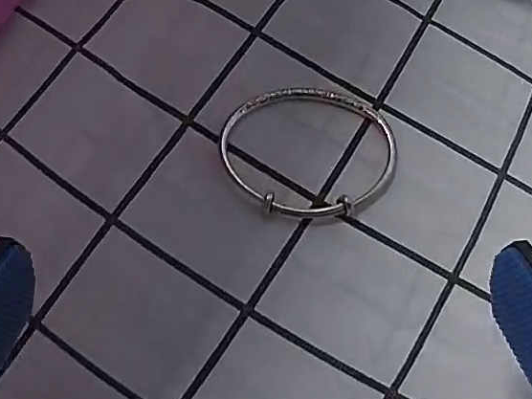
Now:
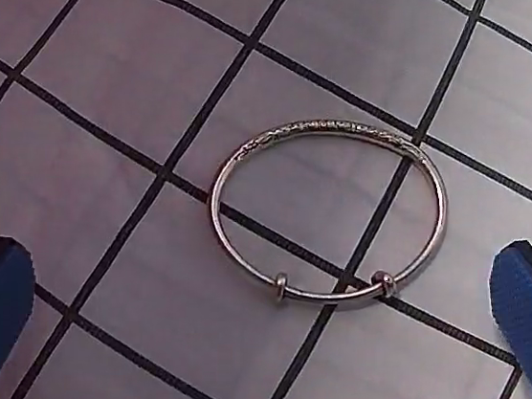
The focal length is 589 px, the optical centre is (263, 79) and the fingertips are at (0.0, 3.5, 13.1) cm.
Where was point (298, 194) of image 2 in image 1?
[285, 139]
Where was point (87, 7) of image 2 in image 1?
[134, 1]
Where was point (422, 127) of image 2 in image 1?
[380, 98]
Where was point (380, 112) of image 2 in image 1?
[349, 85]
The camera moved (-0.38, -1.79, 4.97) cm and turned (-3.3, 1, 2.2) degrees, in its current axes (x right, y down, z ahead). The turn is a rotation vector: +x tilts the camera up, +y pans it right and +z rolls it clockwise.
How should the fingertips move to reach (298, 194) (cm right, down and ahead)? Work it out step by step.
Match in image 1: (285, 139)
Lens distortion: small
Without the rotation = (285, 139) rotated by (3.3, -1, -2.2) degrees = (276, 104)
Parallax in y = 104 − 194 = -90 px
Pixels from centre = 104 − 79 = 25 px
Depth = (focal length × move down − pixels from centre × move ahead) / parallax = (589 × (-1.79) − 25 × 4.97) / (-90) = (-1054.31 − 124.25) / (-90) = -1178.56 / (-90) = 13.1 cm
Right of the camera = (x − centre x) × depth / focal length = (298 − 263) × 13.1 / 589 = 0.8 cm
Down from the camera = (y − centre y) × depth / focal length = (194 − 79) × 13.1 / 589 = 2.6 cm
From the fingertips = (right, down, depth) − fingertips = (0.8, 2.6, 13.1) − (0.0, 3.5, 13.1) = (0.8, -0.9, 0.0) cm
Is that point where the fingertips would close? yes
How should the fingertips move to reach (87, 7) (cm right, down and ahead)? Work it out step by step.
Match in image 1: (134, 1)
Lens distortion: small
Without the rotation = (134, 1) rotated by (3.3, -1, -2.2) degrees = (118, -29)
Parallax in y = -29 − 7 = -36 px
Pixels from centre = -29 − 79 = -108 px
Depth = (focal length × move down − pixels from centre × move ahead) / parallax = (589 × (-1.79) − (-108) × 4.97) / (-36) = (-1054.31 − (-536.76)) / (-36) = -517.55 / (-36) = 14.4 cm
Right of the camera ≈ -4.5 cm
Down from the camera ≈ -1.8 cm
From the fingertips = (right, down, depth) − fingertips = (-4.5, -1.8, 14.4) − (0.0, 3.5, 13.1) = (-4.5, -5.3, 1.3) cm
Is that point where the fingertips would close? no
